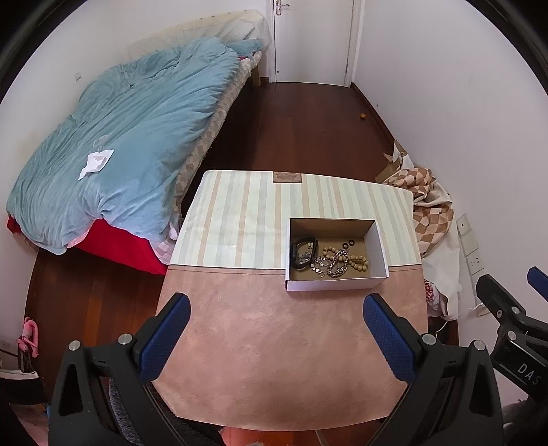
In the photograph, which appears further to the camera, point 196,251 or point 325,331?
point 196,251

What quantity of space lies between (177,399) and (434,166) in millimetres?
1348

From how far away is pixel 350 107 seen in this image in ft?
5.308

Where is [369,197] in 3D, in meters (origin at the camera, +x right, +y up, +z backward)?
(0.239, 0.090, -0.499)

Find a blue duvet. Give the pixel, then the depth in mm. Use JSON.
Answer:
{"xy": [120, 144], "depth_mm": 402}

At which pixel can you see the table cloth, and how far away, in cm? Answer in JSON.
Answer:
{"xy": [284, 343], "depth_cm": 33.7}

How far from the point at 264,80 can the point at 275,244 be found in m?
2.289

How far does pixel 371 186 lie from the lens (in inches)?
20.40

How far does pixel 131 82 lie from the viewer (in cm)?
107.6

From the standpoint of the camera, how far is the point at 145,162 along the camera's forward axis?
403 millimetres

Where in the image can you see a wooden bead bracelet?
(356, 262)

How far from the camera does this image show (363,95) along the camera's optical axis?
1.658 m

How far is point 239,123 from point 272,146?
1.341 ft

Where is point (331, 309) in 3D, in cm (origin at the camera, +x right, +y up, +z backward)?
(10.4, -14.5, -36.6)

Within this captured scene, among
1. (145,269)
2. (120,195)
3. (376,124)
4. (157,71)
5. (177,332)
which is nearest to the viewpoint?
(177,332)

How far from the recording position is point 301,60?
168.9cm

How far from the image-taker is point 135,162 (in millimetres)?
395

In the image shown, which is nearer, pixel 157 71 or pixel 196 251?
pixel 196 251

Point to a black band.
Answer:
[301,254]

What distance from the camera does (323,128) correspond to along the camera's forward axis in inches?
55.52

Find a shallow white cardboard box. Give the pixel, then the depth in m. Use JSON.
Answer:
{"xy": [334, 285], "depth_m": 0.347}

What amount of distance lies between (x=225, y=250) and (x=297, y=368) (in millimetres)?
273
